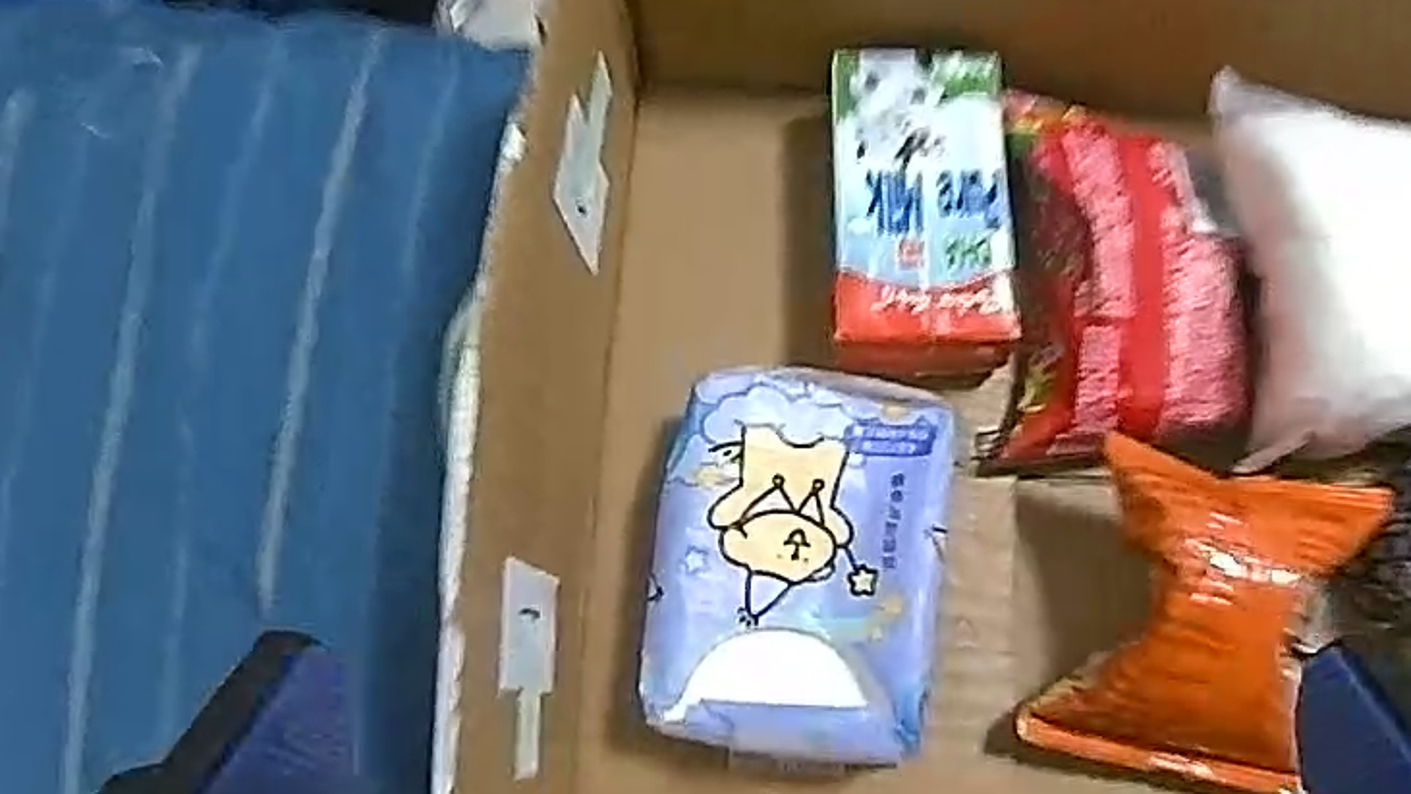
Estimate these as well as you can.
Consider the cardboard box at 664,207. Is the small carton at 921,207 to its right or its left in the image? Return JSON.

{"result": "right"}

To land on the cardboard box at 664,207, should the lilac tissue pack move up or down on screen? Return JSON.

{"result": "up"}

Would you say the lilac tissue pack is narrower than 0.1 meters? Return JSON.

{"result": true}

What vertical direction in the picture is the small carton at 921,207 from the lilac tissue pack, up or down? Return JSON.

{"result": "up"}

